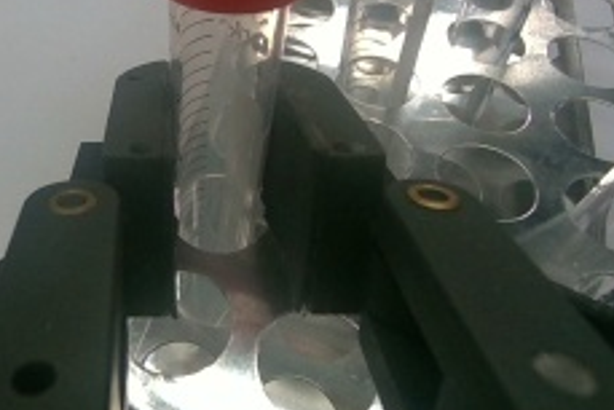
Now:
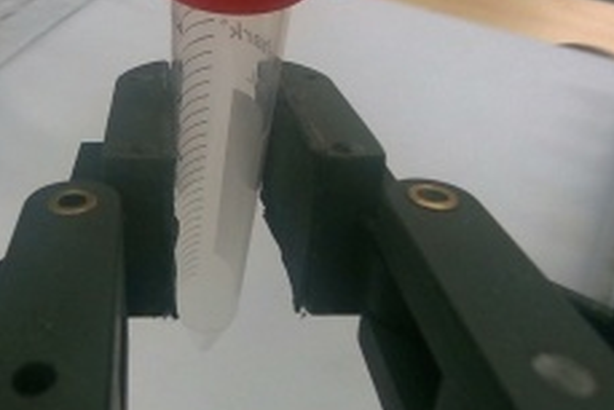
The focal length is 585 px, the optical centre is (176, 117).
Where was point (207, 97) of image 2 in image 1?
moved
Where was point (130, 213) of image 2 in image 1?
on the gripper
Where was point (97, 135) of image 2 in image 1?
out of view
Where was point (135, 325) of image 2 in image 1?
out of view
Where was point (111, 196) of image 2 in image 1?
on the gripper
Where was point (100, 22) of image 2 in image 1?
out of view
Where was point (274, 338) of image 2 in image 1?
out of view
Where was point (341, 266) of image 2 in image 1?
on the gripper
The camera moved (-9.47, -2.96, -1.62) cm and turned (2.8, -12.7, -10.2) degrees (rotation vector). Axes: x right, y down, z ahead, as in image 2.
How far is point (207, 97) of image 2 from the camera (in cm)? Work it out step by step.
Match in image 1: it moved, so can't triangulate
Depth ≈ 8.0 cm
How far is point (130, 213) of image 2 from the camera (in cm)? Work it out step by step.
Match in image 1: it moves with the camera, so can't triangulate
Depth ≈ 7.8 cm
